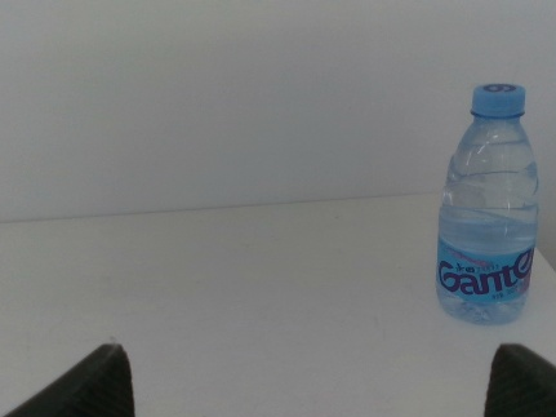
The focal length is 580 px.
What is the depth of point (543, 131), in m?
0.585
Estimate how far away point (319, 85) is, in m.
0.562
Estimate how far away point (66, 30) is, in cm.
53.8
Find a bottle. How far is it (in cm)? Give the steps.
Position in the image: (489, 195)
Endpoints: (483, 323), (494, 85)
Apparent size = sqrt((494 - 483)**2 + (323 - 85)**2) = 238 px
True size ~ 15.9 cm
Distance from the camera = focal length * true size / apparent size = 580 * 15.9 / 238 = 38.7 cm
